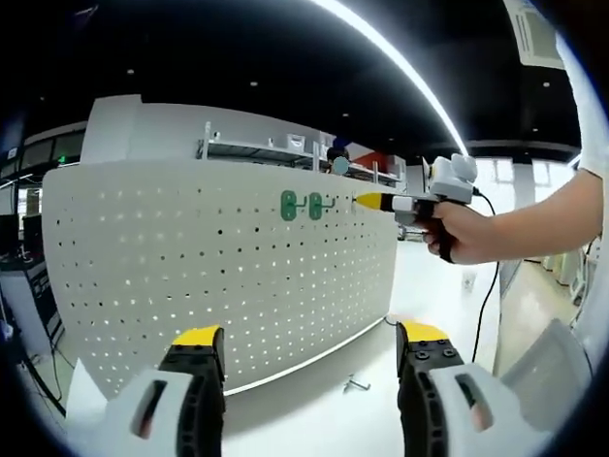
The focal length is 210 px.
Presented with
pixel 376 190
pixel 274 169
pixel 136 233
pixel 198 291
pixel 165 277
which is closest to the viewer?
pixel 136 233

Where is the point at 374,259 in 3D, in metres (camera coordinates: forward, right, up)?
(0.460, 0.165, -0.073)

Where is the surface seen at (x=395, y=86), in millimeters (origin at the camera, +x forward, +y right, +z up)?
(2189, 1269, 2019)

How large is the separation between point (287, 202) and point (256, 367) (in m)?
0.281

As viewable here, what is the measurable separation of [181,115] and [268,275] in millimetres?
2899

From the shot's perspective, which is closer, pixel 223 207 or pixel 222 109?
pixel 223 207

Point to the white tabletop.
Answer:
[314, 411]

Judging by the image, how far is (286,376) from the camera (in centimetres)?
31.8

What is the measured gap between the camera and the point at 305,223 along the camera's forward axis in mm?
325

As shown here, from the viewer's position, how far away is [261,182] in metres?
0.272

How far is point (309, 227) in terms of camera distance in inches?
13.01

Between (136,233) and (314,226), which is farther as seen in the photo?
(314,226)

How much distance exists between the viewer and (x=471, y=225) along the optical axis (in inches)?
7.95

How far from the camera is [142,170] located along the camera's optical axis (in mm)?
175

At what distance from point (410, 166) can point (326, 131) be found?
2772 millimetres

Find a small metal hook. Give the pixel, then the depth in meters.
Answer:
[358,384], 0.282 meters

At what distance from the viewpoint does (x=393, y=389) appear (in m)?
0.259

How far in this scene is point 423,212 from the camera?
24.7cm

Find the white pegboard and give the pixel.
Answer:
(188,267)

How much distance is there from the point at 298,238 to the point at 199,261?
0.153 m
